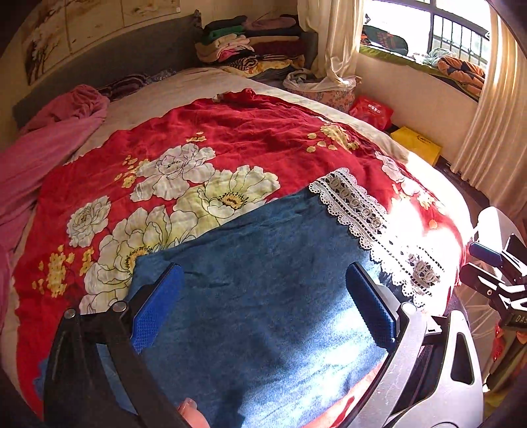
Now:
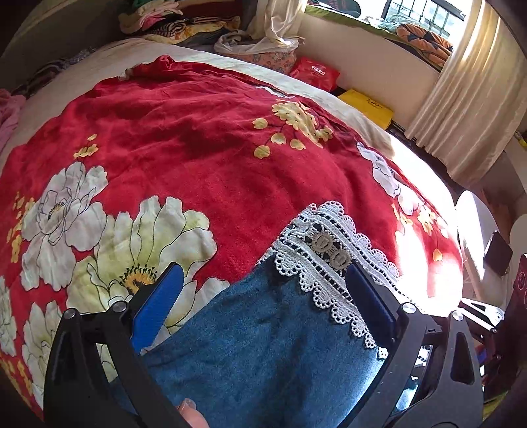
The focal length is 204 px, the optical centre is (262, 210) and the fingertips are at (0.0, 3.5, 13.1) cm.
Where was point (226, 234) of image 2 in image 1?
[286, 182]
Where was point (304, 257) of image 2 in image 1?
[324, 187]
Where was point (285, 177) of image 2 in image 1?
[322, 161]
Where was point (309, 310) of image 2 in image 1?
[325, 214]
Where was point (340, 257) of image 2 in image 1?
[345, 191]
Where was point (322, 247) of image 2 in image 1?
[335, 186]
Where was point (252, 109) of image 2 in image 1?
[308, 128]
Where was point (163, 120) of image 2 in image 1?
[252, 129]
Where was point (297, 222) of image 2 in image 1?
[323, 175]
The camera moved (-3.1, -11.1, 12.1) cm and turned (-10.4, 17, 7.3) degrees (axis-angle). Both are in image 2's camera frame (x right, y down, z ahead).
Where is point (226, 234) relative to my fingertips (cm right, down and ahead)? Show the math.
Same point in image 1: (286, 182)
Lens distortion: small
Corrected for the turn = (286, 182) rotated by (10.4, -17, -7.3) degrees = (218, 143)
Disparity in y = 143 - 234 = -91 px
Pixels from centre = 143 - 210 = -67 px
Depth = (focal length * move down - pixels from centre * move ahead) / disparity = (204 * (-11.1) - (-67) * 12.1) / (-91) = (-2264.4 - (-810.7)) / (-91) = -1453.7 / (-91) = 16.0 cm
Right of the camera ≈ -2.9 cm
Down from the camera ≈ 2.0 cm
Offset = (right, down, depth) - fingertips = (-2.9, 2.0, 16.0) - (0.0, 3.5, 13.1) = (-2.9, -1.5, 2.9) cm
Would closing now pinch that exact spot? no
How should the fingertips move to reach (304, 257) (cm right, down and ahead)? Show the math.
Same point in image 1: (324, 187)
Lens distortion: small
Corrected for the turn = (324, 187) rotated by (10.4, -17, -7.3) degrees = (257, 146)
Disparity in y = 146 - 257 = -111 px
Pixels from centre = 146 - 210 = -64 px
Depth = (focal length * move down - pixels from centre * move ahead) / disparity = (204 * (-11.1) - (-64) * 12.1) / (-111) = (-2264.4 - (-774.4)) / (-111) = -1490 / (-111) = 13.4 cm
Right of the camera ≈ 2.9 cm
Down from the camera ≈ 3.2 cm
Offset = (right, down, depth) - fingertips = (2.9, 3.2, 13.4) - (0.0, 3.5, 13.1) = (2.9, -0.3, 0.3) cm
Would closing now pinch that exact spot? maybe
